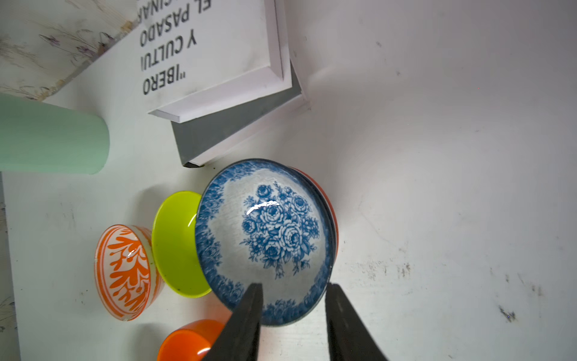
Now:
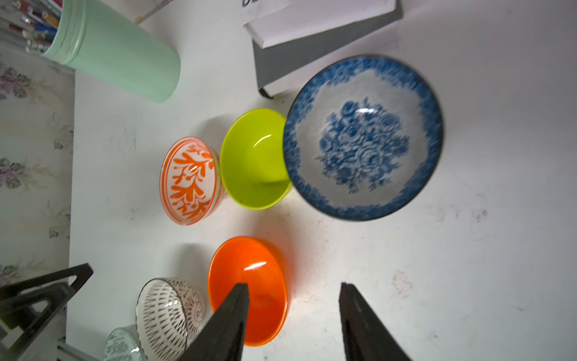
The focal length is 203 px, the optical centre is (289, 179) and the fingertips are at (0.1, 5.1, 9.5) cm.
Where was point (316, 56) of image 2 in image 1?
[231, 131]
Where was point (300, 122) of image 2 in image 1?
[213, 218]
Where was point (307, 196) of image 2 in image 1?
[227, 299]
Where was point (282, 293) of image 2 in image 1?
out of view
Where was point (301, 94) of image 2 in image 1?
[206, 195]
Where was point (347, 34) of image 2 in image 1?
[255, 110]
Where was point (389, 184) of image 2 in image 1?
[308, 268]
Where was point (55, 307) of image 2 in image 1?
out of view
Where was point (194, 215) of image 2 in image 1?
[139, 302]
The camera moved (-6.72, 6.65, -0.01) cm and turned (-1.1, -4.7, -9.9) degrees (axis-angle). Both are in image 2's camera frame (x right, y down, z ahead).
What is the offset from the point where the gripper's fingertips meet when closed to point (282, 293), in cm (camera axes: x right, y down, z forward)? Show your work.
In image 1: out of view, so can't triangulate
Depth ~ 25.1 cm
Right of the camera ~ -0.9 cm
Down from the camera ~ 13.2 cm
From the fingertips = (right, down, depth) - fingertips = (-0.9, 13.2, 25.1) - (0.1, 5.1, 9.5) = (-1.0, 8.1, 15.6) cm
Would the fingertips close on that exact spot? no
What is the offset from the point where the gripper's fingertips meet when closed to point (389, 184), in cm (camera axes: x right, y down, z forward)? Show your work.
In image 1: (308, 268)
Lens distortion: small
With the camera's turn undone = (308, 268) rotated by (1.1, 4.7, 9.9) degrees = (309, 267)
Shift in y = 267 - 184 = 83 px
Pixels from centre = 267 - 179 = 88 px
Depth = (focal length * move down - pixels from centre * move ahead) / shift = (203 * 6.65 - 88 * (-0.01)) / 83 = (1349.95 - (-0.88)) / 83 = 1350.83 / 83 = 16.3 cm
Right of the camera = (x - centre x) * depth / focal length = (389 - 289) * 16.3 / 203 = 8.0 cm
Down from the camera = (y - centre y) * depth / focal length = (184 - 179) * 16.3 / 203 = 0.4 cm
From the fingertips = (right, down, depth) - fingertips = (8.0, 0.4, 16.3) - (0.1, 5.1, 9.5) = (7.9, -4.7, 6.8) cm
Would the fingertips close on that exact spot? no
